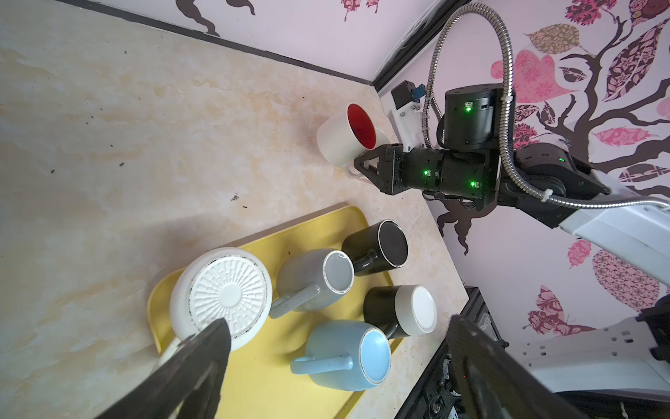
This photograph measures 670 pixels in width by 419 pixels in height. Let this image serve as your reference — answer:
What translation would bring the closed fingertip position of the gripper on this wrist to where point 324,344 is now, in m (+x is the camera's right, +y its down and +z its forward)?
(-0.018, 0.133, 0.223)

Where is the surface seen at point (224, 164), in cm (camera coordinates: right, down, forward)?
(-17.9, -5.4, 36.8)

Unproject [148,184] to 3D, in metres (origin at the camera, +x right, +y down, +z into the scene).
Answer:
(-0.239, -0.019, 0.296)

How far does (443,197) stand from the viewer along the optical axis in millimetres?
322

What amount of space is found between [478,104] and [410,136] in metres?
0.104

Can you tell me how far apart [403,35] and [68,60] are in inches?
30.71

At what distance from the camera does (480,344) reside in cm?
8.1

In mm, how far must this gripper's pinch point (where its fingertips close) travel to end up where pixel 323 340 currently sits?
266

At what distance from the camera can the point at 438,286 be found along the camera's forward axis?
0.624 meters

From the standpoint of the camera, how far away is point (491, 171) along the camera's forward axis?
0.275 m

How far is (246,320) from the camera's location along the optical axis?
231mm

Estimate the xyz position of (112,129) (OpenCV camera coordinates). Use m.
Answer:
(-0.281, -0.083, 0.291)

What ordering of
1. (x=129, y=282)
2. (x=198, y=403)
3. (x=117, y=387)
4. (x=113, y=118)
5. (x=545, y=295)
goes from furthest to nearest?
1. (x=545, y=295)
2. (x=113, y=118)
3. (x=129, y=282)
4. (x=117, y=387)
5. (x=198, y=403)

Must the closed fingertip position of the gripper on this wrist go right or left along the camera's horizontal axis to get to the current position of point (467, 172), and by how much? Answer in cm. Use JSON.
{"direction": "right", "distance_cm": 15.7}

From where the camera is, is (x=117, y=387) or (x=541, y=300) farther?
(x=541, y=300)

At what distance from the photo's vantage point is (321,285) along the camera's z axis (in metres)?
0.289

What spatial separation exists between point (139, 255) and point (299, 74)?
47.8cm

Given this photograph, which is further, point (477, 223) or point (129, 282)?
point (477, 223)

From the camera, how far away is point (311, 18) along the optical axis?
0.543 metres

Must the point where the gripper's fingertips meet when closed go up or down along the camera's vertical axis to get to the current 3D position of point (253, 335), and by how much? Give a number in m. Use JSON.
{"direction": "down", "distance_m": 0.076}

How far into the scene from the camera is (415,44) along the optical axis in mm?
752

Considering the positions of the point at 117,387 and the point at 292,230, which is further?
the point at 292,230

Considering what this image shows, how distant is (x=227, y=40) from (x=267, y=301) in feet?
1.627

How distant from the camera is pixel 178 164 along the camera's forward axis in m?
0.325

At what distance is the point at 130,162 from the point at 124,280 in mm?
134

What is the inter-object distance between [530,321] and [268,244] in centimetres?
76.3

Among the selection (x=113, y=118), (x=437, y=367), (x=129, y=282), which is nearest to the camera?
(x=129, y=282)
